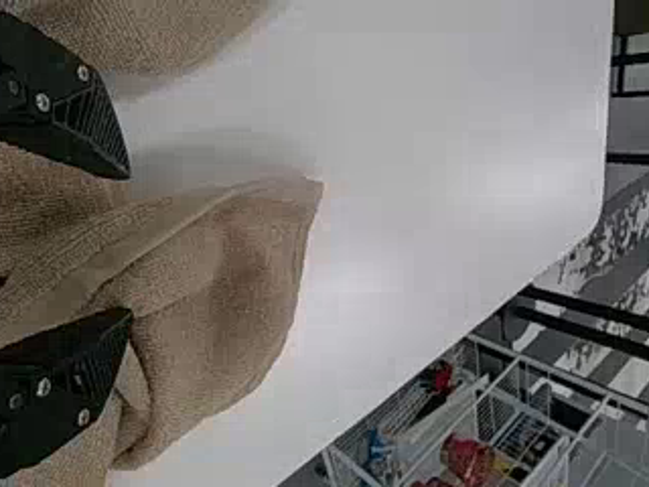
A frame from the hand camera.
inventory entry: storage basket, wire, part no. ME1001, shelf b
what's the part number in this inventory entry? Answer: the part number is ME1001.
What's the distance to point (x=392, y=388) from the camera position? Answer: 41.4 cm.
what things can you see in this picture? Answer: there's some tan fabric, two black gripper fingers, a white table, and white wire baskets with colorful items in them.
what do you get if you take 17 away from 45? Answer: 45 minus 17 is 28.
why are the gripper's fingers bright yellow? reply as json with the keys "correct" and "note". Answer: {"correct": false, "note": "the gripper's fingers are black, not bright yellow"}
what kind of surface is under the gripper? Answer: it's a smooth white tabletop with a rounded corner.
